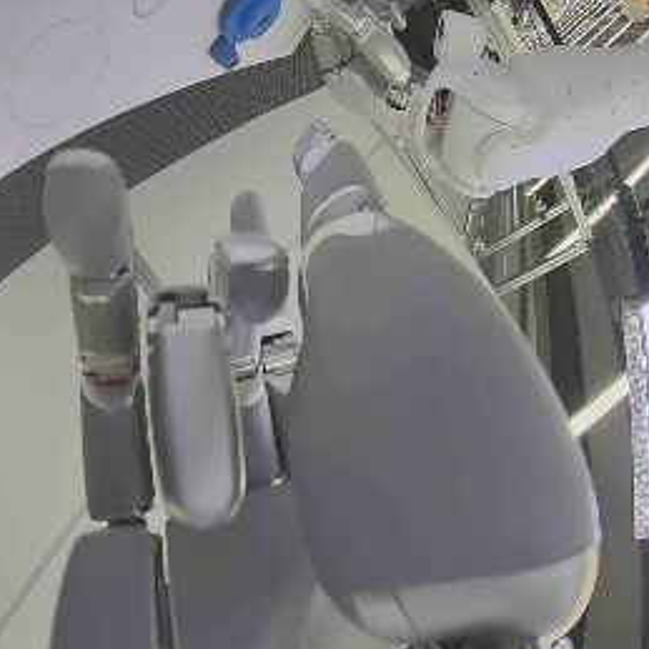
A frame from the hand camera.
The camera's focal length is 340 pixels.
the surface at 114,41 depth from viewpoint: 15.4 cm.
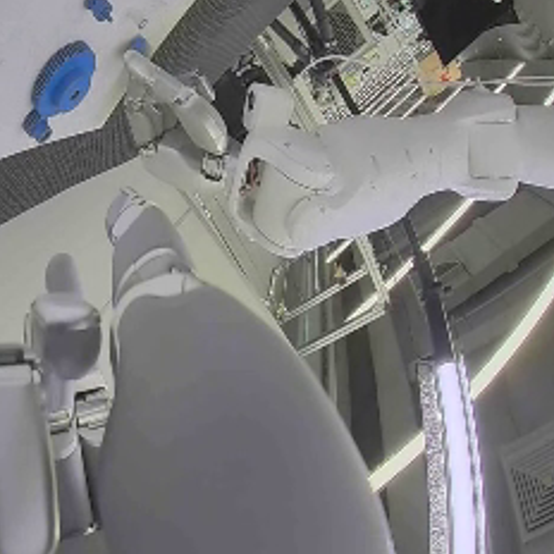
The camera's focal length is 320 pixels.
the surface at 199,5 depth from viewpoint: 34.8 cm.
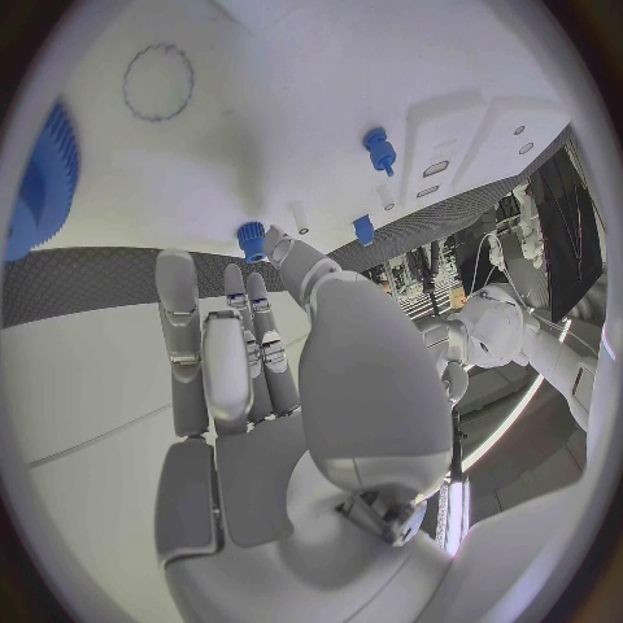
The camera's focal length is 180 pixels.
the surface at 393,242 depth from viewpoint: 35.4 cm.
